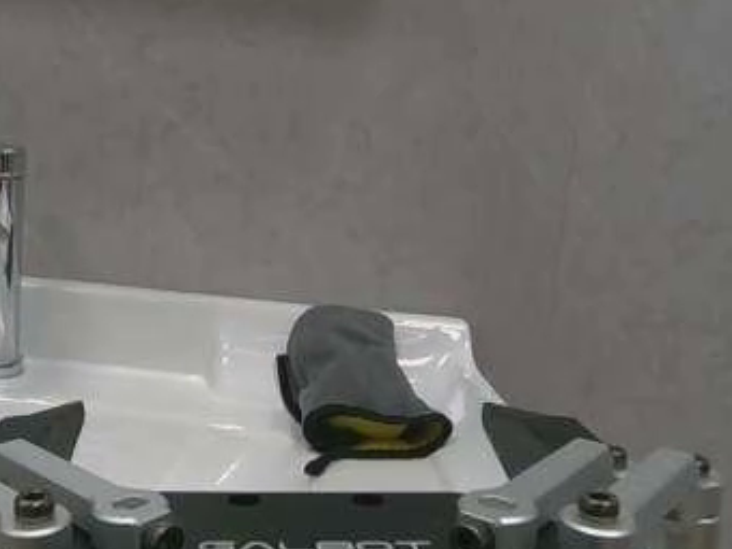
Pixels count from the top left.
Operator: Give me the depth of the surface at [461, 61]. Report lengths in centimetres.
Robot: 72.7 centimetres
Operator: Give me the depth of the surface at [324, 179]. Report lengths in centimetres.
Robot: 73.0 centimetres
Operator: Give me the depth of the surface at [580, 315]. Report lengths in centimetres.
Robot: 78.4 centimetres
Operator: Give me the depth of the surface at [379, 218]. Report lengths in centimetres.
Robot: 74.4 centimetres
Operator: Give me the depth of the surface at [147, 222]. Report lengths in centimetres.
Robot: 71.5 centimetres
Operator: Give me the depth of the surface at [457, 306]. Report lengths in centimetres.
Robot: 76.9 centimetres
